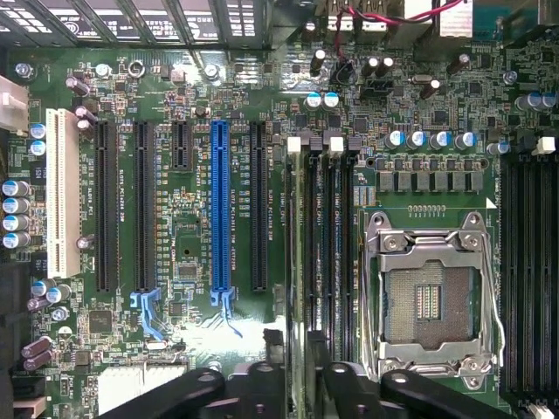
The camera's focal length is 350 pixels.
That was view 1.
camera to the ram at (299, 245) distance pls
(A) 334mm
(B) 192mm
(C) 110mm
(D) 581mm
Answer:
B
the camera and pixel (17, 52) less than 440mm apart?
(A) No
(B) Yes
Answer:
B
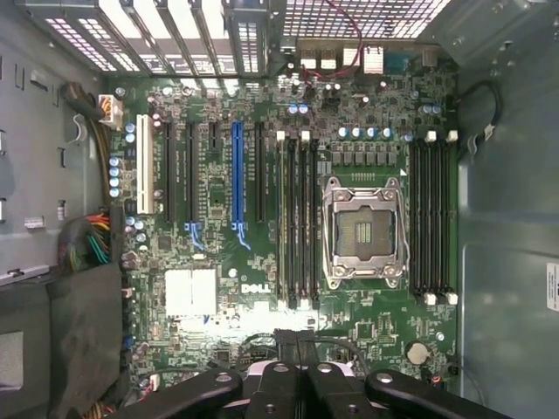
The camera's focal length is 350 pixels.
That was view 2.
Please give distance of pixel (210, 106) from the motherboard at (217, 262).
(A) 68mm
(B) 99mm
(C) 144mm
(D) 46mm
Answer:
C
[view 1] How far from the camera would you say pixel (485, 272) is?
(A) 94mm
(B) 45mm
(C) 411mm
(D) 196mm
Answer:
D
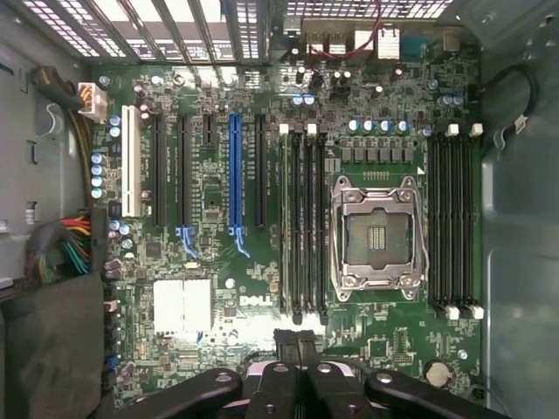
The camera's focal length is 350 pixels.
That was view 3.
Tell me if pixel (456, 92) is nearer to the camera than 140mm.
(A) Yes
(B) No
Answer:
B
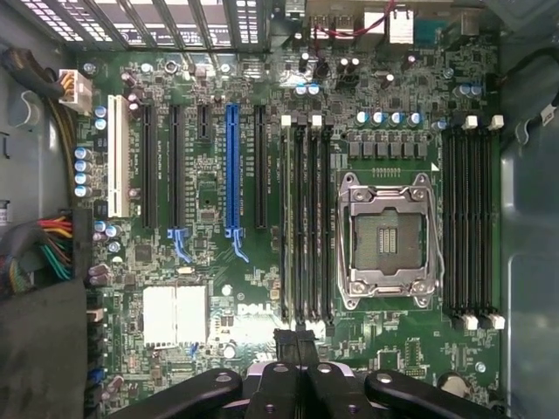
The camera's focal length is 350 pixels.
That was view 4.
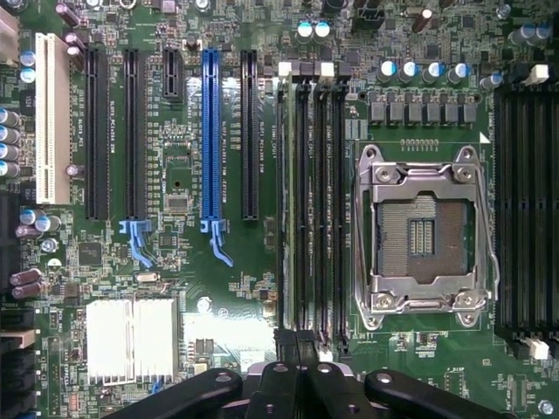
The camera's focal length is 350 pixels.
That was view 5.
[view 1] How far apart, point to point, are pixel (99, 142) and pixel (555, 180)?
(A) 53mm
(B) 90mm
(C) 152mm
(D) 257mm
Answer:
D
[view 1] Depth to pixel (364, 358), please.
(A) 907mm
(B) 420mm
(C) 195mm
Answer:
C
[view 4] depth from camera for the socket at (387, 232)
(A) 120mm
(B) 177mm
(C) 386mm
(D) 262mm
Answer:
D
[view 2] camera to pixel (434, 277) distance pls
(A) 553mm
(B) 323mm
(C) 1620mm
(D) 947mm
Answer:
B
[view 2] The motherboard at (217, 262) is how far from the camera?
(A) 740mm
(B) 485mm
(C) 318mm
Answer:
C
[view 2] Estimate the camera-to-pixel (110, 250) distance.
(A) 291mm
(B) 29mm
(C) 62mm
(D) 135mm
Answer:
A
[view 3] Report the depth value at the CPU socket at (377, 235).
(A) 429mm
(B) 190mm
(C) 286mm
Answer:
C
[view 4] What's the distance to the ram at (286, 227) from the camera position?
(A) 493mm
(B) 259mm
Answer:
B
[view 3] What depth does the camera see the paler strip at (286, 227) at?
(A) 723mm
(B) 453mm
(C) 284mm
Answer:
C
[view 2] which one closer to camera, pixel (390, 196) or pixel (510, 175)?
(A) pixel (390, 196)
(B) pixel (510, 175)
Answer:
B
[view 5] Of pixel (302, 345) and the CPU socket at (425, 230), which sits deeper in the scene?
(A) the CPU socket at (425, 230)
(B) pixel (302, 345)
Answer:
A
